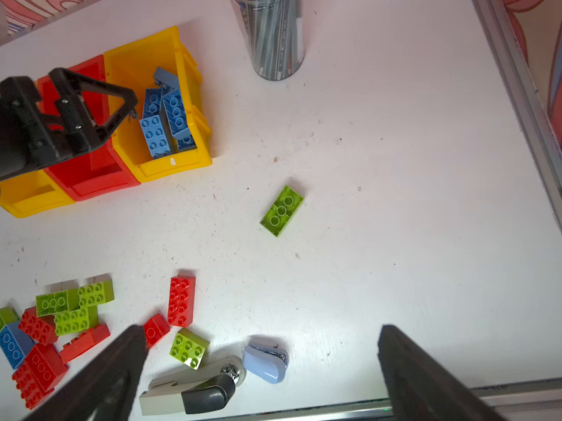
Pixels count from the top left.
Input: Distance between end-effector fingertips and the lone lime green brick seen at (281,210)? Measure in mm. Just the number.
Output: 267
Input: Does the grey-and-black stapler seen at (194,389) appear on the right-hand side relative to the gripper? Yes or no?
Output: no
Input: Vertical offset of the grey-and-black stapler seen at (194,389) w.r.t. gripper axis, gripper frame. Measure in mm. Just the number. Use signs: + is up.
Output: -262
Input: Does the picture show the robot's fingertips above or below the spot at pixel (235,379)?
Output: above
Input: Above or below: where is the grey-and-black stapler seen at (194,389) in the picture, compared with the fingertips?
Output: below
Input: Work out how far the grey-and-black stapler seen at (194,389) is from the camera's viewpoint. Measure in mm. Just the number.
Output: 318
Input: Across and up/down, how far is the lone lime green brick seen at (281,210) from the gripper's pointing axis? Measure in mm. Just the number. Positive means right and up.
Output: (33, -92)
